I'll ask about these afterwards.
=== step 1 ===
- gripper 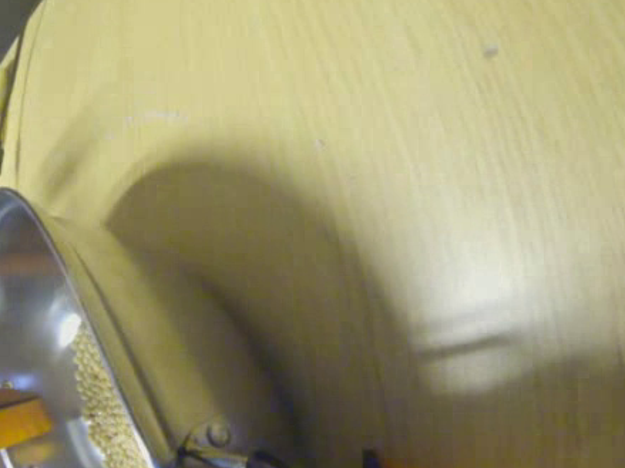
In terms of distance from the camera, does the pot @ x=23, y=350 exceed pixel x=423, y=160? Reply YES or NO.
YES
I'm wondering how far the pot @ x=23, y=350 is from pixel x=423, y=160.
Going straight from pixel x=423, y=160 to the pot @ x=23, y=350 covers 26.6 centimetres.
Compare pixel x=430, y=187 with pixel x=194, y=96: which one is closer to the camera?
Between pixel x=430, y=187 and pixel x=194, y=96, the one more in the foreground is pixel x=430, y=187.
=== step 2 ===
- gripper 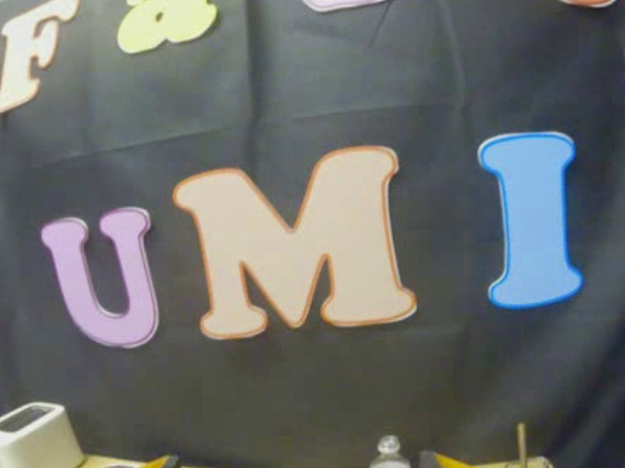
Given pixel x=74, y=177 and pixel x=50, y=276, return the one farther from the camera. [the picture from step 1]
Out of pixel x=74, y=177 and pixel x=50, y=276, the one further from the camera is pixel x=74, y=177.
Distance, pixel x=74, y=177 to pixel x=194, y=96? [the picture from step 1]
Straight-line distance, pixel x=74, y=177 to pixel x=194, y=96: 15.1 centimetres.
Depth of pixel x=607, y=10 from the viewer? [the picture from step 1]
The camera is separated from pixel x=607, y=10 by 10.3 centimetres.
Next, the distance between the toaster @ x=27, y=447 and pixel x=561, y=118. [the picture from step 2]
A string stretched from the toaster @ x=27, y=447 to pixel x=561, y=118 would measure 124.4 centimetres.
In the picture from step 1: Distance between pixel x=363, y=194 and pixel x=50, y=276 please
Pixel x=50, y=276 lies at a distance from pixel x=363, y=194 of about 18.3 centimetres.
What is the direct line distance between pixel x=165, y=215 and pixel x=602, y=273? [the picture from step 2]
In the real scene, pixel x=165, y=215 and pixel x=602, y=273 are separated by 79.8 centimetres, point to point.
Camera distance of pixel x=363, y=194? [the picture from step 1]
The distance from the camera to pixel x=363, y=194 comes out to 15.7 centimetres.
